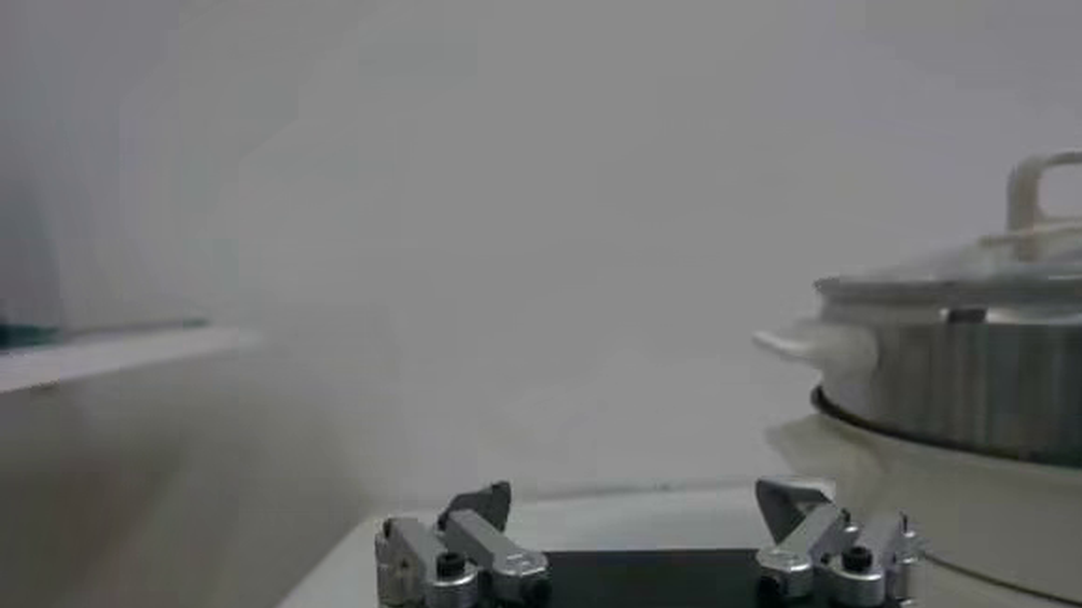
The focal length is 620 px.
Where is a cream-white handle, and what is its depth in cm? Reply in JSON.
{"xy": [831, 345], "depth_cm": 30.3}
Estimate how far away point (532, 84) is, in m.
0.619
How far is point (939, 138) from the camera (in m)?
0.629
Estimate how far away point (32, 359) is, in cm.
32.1
